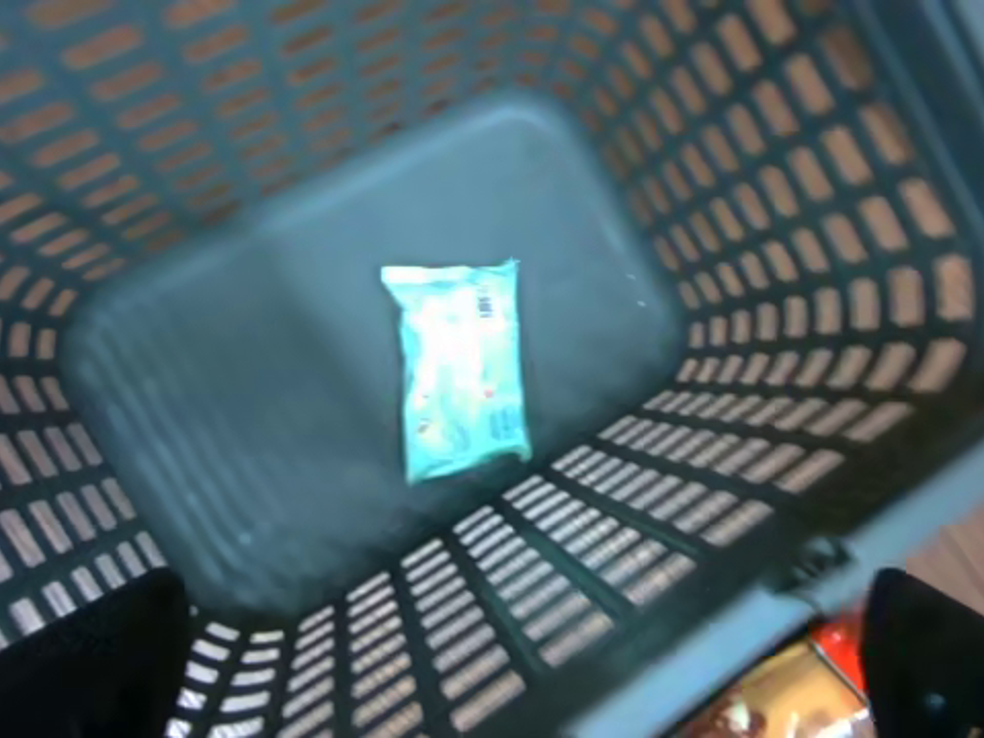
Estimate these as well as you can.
<question>In image coordinates, is the basket @ (773,177) located right or left of the pale green packet?
Options: left | right</question>
<answer>right</answer>
<question>In the image, to move the basket @ (773,177) to the pale green packet, is the direction down or up?
Options: down | up</question>
<answer>down</answer>
<question>moving the gripper 0.4 m forward: do the fingertips end up past the basket @ (773,177)?
Options: No | Yes</question>
<answer>Yes</answer>
